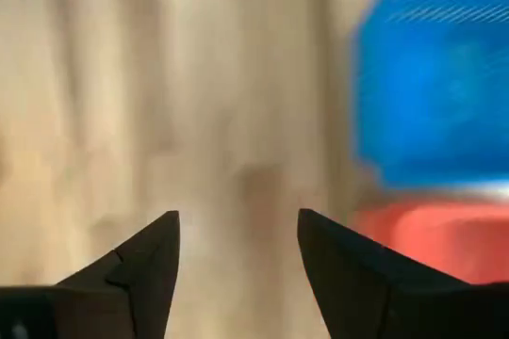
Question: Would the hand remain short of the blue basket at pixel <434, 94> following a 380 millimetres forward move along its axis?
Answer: No.

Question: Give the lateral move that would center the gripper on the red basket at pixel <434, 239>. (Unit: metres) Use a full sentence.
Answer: The lateral move that lines the hand up with the red basket at pixel <434, 239> is 0.175 metres right.

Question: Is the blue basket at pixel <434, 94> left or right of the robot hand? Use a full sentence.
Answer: With the gripper as reference, the blue basket at pixel <434, 94> sits to the right.

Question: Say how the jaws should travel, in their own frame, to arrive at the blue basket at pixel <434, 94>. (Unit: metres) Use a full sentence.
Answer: In the end effector's own frame, reaching the blue basket at pixel <434, 94> takes a move of 0.169 metres right, 0.027 metres up and 0.157 metres forward.

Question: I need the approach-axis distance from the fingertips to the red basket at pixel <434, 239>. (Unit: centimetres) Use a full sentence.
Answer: The red basket at pixel <434, 239> lies ahead of the gripper tips, along the gripper axis, by 12.4 centimetres.

